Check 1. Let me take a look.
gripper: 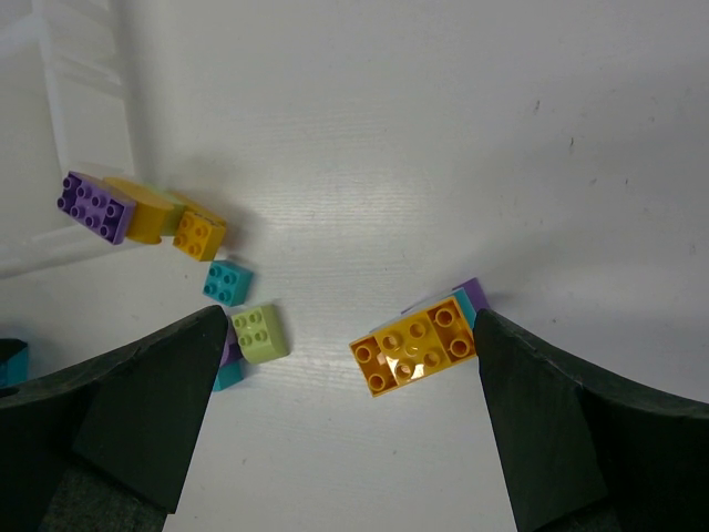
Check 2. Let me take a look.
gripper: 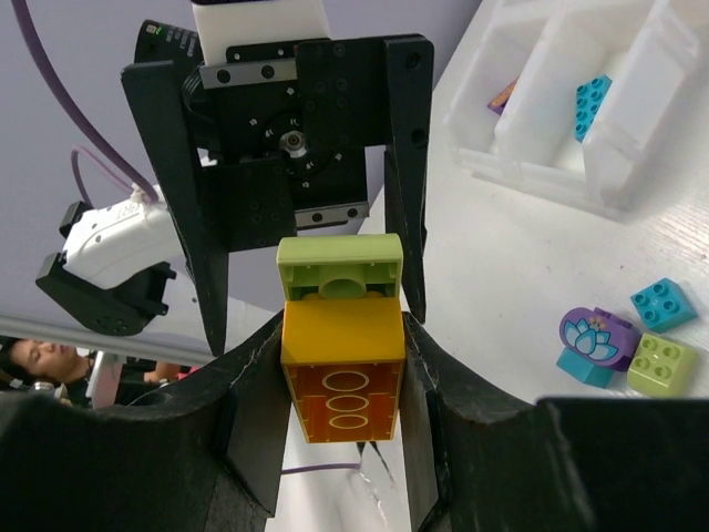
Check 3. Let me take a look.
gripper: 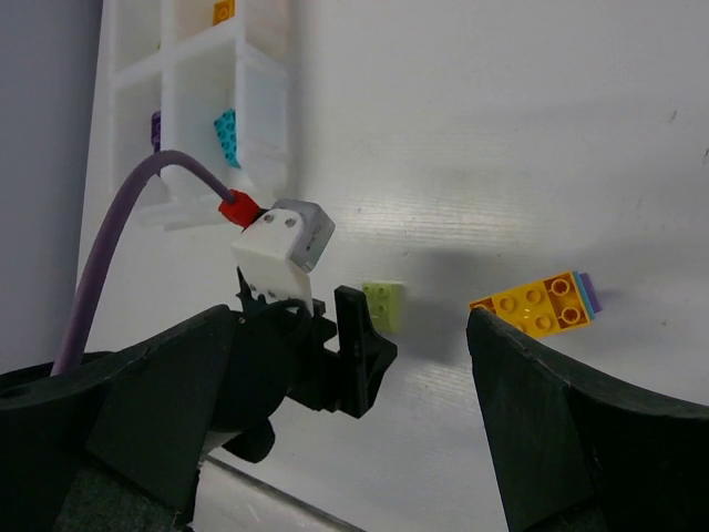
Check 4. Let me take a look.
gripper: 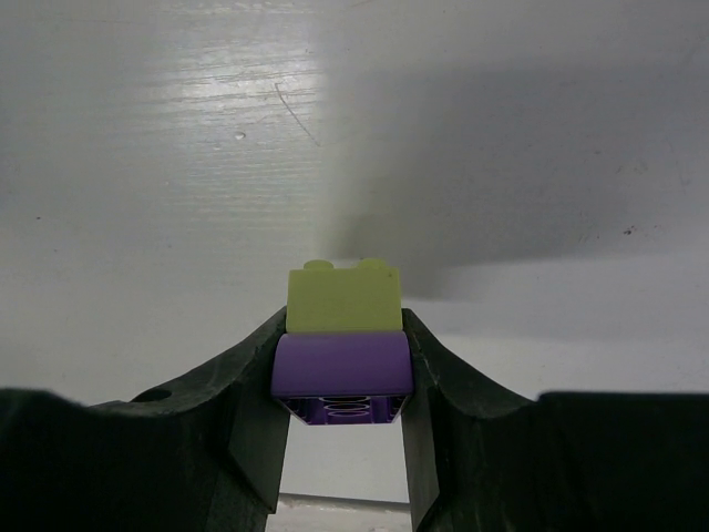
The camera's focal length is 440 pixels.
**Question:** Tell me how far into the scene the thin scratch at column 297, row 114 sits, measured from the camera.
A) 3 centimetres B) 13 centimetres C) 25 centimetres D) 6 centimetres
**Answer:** B)

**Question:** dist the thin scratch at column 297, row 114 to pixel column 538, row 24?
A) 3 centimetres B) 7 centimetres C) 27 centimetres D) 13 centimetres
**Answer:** B)

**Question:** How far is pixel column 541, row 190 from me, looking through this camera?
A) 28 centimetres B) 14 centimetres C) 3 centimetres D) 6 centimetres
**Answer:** B)

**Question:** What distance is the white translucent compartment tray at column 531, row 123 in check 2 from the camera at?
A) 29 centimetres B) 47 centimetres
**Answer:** B)

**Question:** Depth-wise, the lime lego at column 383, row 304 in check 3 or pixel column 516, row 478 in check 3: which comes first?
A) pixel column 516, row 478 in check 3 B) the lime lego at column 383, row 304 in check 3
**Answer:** A)

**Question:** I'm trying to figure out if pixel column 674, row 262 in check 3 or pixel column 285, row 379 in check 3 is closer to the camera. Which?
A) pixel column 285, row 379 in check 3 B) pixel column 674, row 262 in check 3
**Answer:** A)

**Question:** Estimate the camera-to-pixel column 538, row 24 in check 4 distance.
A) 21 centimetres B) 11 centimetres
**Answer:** B)

